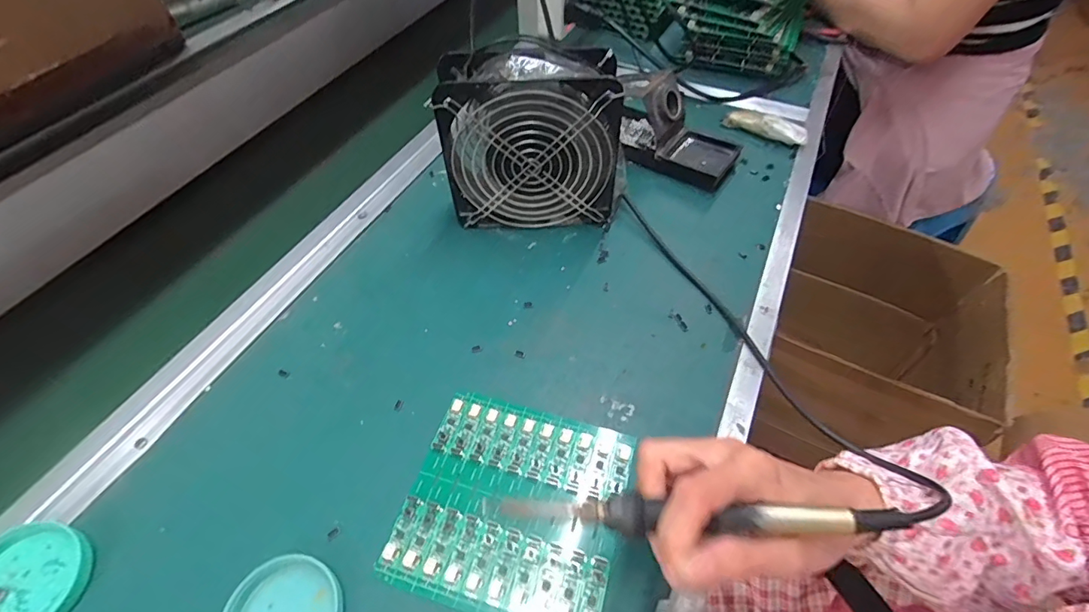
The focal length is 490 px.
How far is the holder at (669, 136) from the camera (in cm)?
52.4
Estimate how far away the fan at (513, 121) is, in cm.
44.3
